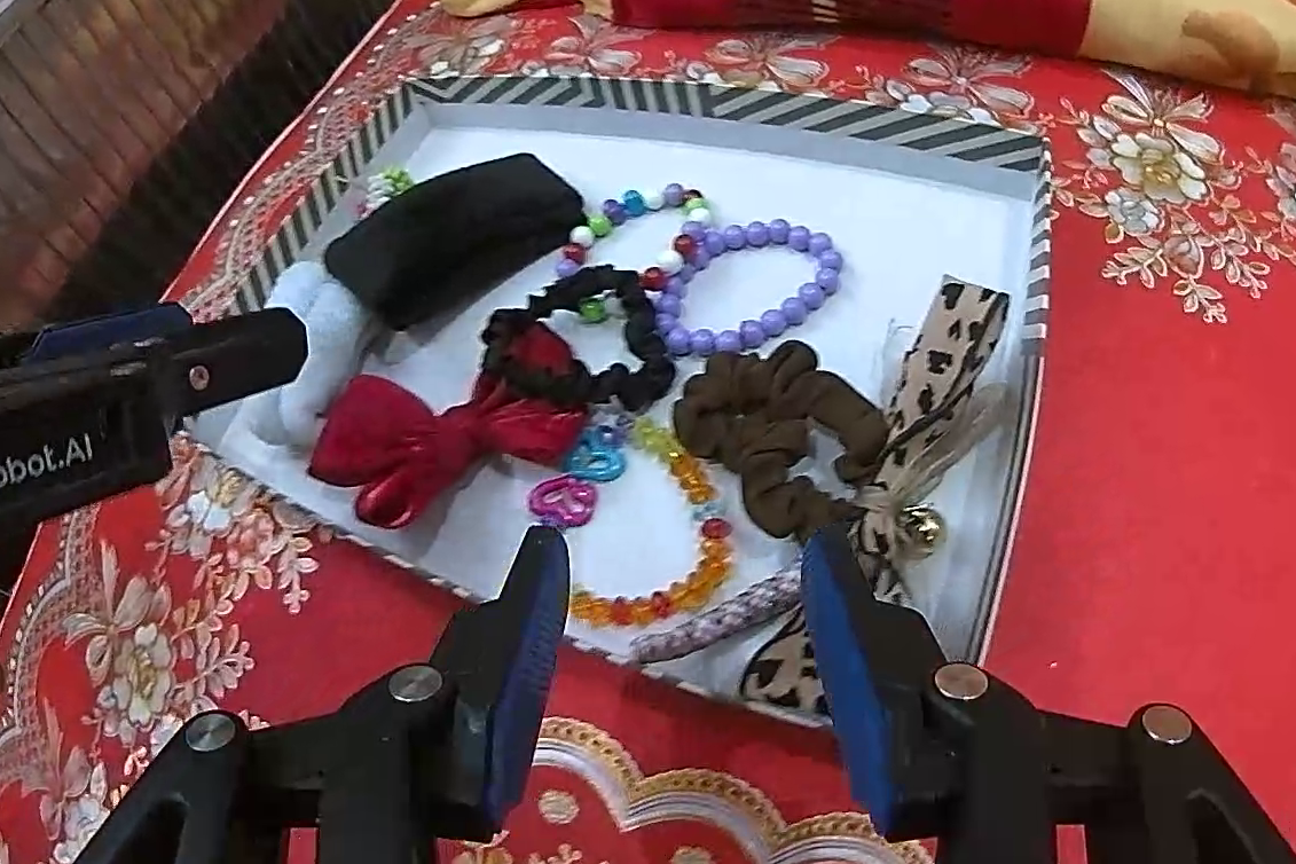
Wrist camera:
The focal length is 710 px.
In three-dimensional space, how far apart are the red bow at (383, 442) and the black scrunchie at (644, 385)? Measure in mm.
98
From this photo, how wide is the black scrunchie at (644, 385)? Measure in mm.
66
I'd like the distance from the camera to the brown scrunchie at (746, 411). Measure in mm.
228
